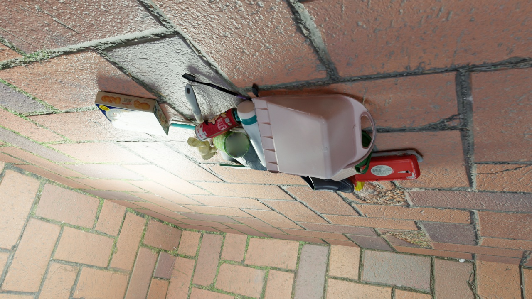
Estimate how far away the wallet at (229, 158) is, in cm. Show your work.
Edges: (219, 150), (240, 163)
Physical size ≈ 9.0 cm
Size in pixels = √((240 - 219)² + (163 - 150)²) = 25 px
Focal length ≈ 380 px
Depth = focal length · physical size / size in pixels = 380 · 9.0 / 25 = 136.8 cm
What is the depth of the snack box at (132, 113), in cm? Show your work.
Edges: (96, 105), (166, 117)
Physical size ≈ 22.0 cm
Size in pixels = √((166 - 96)² + (117 - 105)²) = 71 px
Depth = focal length · physical size / size in pixels = 380 · 22.0 / 71 = 117.7 cm
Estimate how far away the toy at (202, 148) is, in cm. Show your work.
Edges: (189, 137), (210, 158)
Physical size ≈ 10.3 cm
Size in pixels = √((210 - 189)² + (158 - 137)²) = 30 px
Depth = focal length · physical size / size in pixels = 380 · 10.3 / 30 = 130.5 cm
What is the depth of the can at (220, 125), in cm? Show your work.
Edges: (196, 135), (237, 115)
Physical size ≈ 12.8 cm
Size in pixels = √((237 - 196)² + (135 - 115)²) = 46 px
Depth = focal length · physical size / size in pixels = 380 · 12.8 / 46 = 105.7 cm
